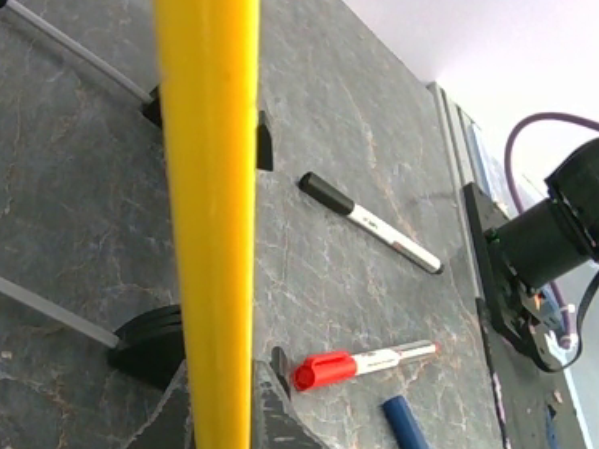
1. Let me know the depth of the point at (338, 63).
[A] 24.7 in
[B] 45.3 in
A
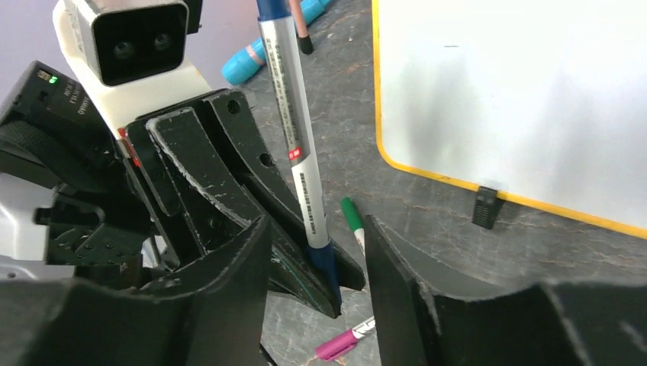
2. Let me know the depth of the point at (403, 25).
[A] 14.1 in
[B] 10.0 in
B
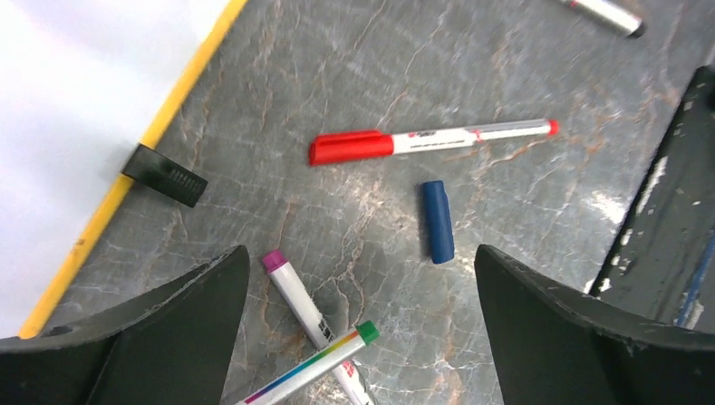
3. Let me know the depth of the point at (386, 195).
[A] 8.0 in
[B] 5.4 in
A
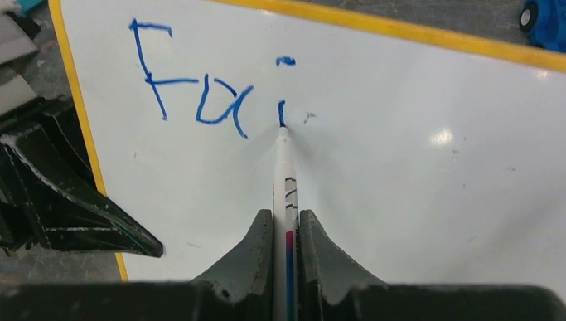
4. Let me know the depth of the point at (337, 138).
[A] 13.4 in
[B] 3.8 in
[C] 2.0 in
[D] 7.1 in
D
